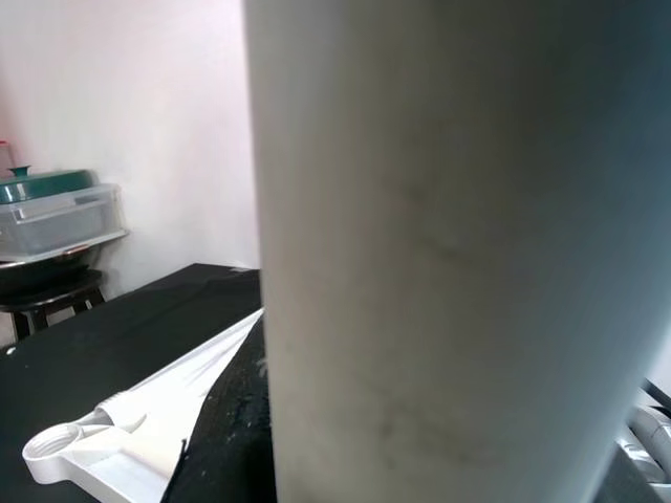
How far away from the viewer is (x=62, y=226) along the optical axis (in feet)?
3.397

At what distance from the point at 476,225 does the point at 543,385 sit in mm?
24

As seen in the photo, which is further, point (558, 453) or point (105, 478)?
point (105, 478)

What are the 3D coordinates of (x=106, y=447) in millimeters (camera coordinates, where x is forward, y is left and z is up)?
(464, 262, -224)

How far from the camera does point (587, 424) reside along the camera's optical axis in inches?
2.40

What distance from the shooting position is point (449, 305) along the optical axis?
0.051 m

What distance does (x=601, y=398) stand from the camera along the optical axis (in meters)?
0.060

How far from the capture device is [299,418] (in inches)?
2.53

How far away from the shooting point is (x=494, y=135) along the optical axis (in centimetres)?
4.6

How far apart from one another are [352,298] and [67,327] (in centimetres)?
95.6

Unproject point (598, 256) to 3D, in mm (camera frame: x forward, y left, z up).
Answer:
(50, -31, -1)

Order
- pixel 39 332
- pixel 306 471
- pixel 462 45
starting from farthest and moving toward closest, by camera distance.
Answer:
pixel 39 332 > pixel 306 471 > pixel 462 45

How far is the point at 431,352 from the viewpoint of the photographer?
5.3 cm

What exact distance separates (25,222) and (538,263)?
1.187 metres

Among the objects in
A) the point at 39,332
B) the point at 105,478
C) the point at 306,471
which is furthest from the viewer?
the point at 39,332

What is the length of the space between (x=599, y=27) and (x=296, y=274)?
44 mm

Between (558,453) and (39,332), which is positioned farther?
(39,332)

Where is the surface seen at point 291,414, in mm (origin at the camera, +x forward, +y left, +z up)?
(65, 8, -26)

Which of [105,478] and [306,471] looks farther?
[105,478]

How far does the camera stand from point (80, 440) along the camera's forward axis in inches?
18.33

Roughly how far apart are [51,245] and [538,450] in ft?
3.969

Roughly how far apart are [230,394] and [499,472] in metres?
0.043

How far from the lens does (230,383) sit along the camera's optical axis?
0.241 ft
